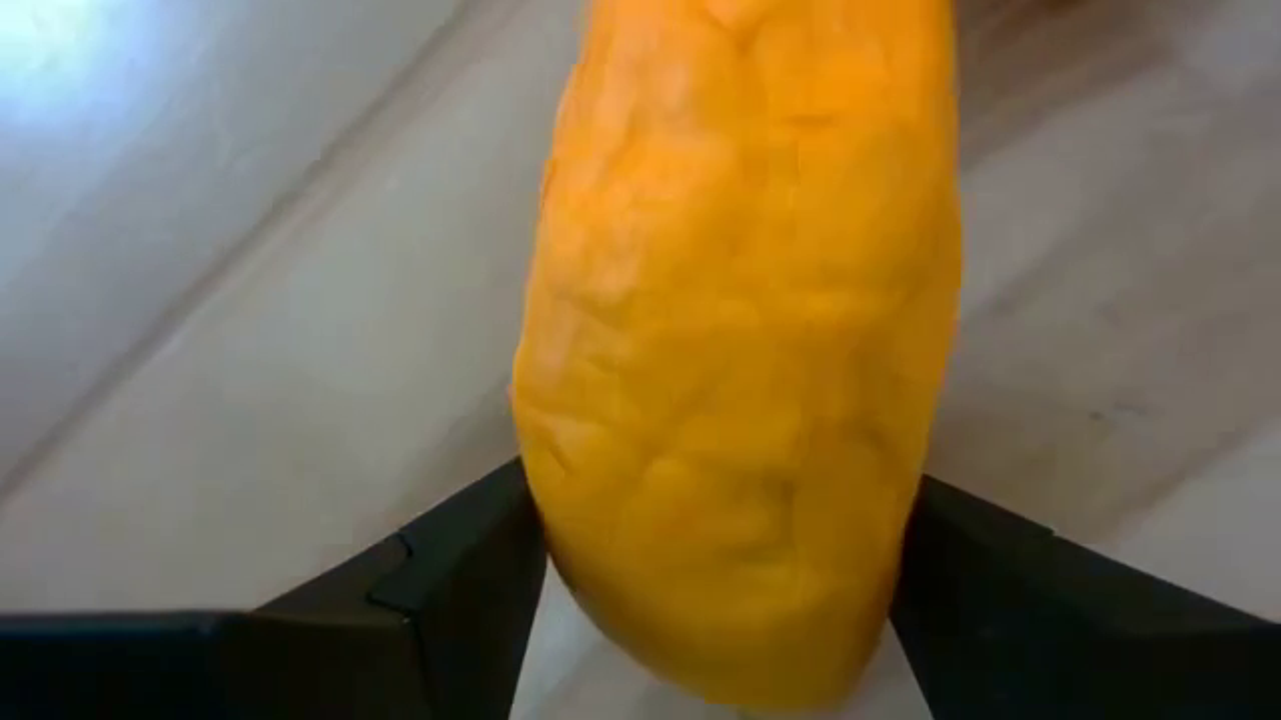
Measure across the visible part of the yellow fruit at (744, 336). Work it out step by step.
Real size ≈ 5.0 cm
Edge pixels: (527, 301), (944, 369)
Size in the image = √((944 - 527)² + (369 - 301)²) = 423 px
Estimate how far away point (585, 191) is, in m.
0.073
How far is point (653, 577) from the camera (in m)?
0.075
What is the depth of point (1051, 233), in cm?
10.5
